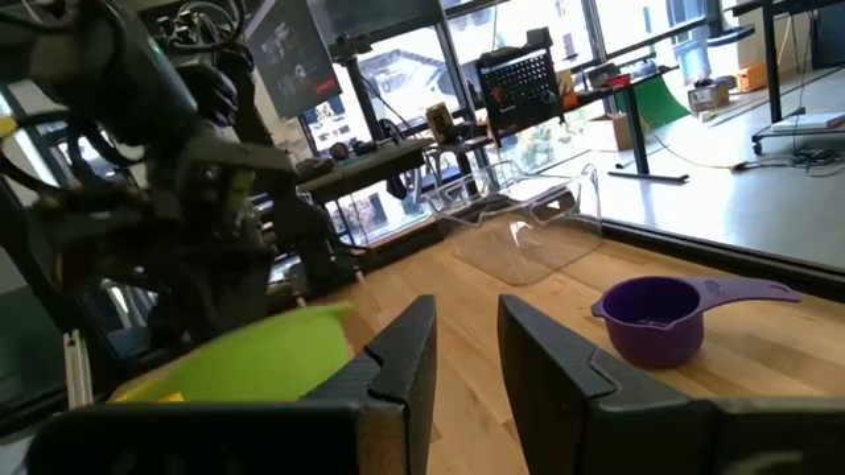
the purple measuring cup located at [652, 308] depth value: 14.4 inches.
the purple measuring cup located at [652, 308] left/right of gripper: Right.
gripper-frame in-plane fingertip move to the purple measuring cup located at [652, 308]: Right: 7.0 inches, down: 5.1 inches.
